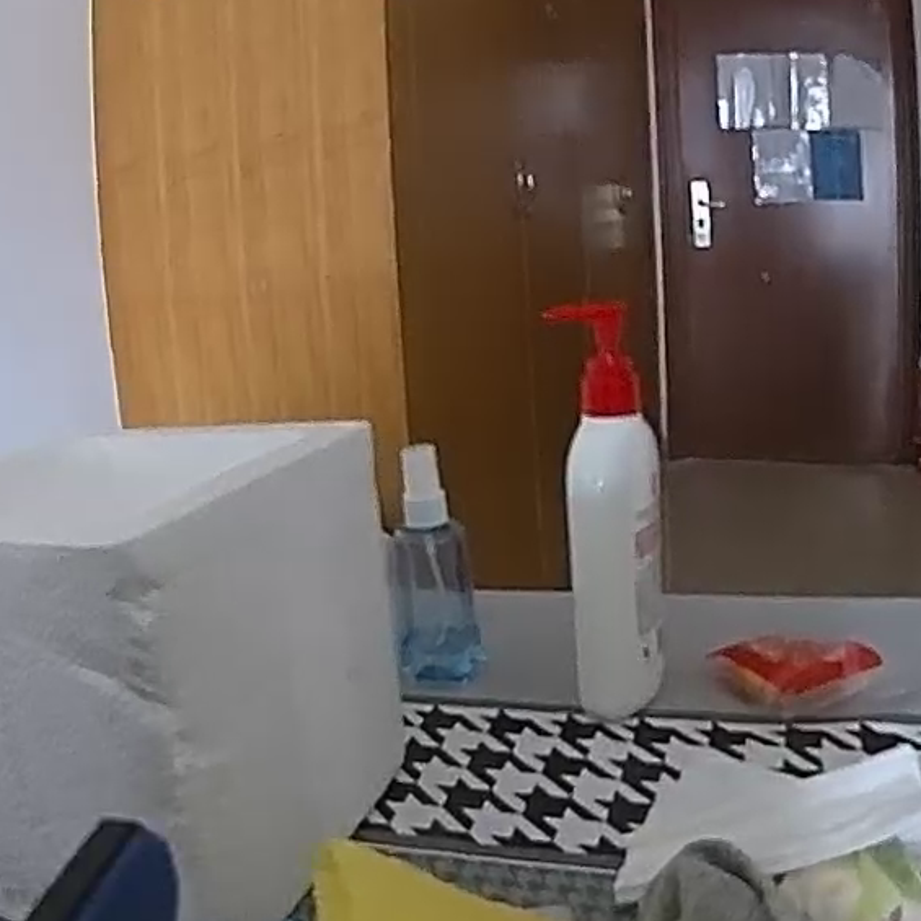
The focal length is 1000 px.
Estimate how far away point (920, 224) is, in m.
3.572
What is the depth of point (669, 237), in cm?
379.7
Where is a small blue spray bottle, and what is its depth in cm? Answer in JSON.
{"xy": [432, 586], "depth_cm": 52.7}
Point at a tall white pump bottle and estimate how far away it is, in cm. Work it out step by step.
Position in the image: (620, 545)
Edges: (595, 301), (631, 715)
Span in the image = sqrt((631 - 595)^2 + (715 - 301)^2) = 416 px
Actual span ≈ 20.1 cm
Depth = focal length * actual span / span in the image = 1000 * 20.1 / 416 = 48.3 cm
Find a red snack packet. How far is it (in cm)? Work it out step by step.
Position in the image: (794, 667)
Edges: (712, 669), (870, 676)
Span in the image = sqrt((870 - 712)^2 + (676 - 669)^2) = 158 px
Actual span ≈ 8.2 cm
Depth = focal length * actual span / span in the image = 1000 * 8.2 / 158 = 51.9 cm
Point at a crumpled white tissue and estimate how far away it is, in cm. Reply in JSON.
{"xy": [791, 806], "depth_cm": 34.1}
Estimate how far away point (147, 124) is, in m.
1.505
